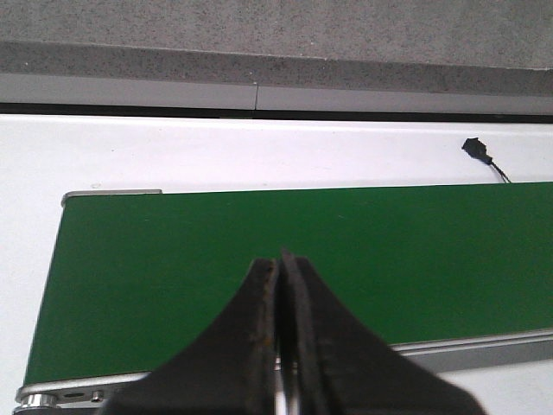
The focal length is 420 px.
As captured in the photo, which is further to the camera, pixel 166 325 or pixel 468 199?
pixel 468 199

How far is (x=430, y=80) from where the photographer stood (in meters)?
0.543

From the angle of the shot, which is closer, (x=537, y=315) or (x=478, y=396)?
(x=537, y=315)

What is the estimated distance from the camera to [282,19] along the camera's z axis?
21.55 inches

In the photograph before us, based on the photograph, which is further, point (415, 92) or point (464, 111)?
point (464, 111)

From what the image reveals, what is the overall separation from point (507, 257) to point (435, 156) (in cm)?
21.4

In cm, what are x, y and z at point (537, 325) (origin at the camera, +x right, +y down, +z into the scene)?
(20.0, 10.5, 32.8)

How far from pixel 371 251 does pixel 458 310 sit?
7.8cm

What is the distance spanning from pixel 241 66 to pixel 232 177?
131 mm

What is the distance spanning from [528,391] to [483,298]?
0.102 meters

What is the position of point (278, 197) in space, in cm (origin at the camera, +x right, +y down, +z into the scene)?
(0.1, 0.8, 38.2)

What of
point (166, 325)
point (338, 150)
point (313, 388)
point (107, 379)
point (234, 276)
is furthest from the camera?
point (338, 150)

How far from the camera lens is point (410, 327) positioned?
0.314 m

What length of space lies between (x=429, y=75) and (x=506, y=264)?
0.269 metres

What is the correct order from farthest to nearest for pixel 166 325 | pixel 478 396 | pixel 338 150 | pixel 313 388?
1. pixel 338 150
2. pixel 478 396
3. pixel 166 325
4. pixel 313 388

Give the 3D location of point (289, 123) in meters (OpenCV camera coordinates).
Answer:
(0.017, -0.087, 0.565)

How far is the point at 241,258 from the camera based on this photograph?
33.4 centimetres

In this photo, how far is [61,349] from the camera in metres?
0.272

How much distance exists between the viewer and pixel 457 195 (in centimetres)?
41.2

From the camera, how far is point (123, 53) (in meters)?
0.467

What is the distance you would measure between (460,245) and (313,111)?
0.921ft

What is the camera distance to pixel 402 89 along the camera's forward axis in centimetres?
55.0

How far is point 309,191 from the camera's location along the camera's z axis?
0.391m
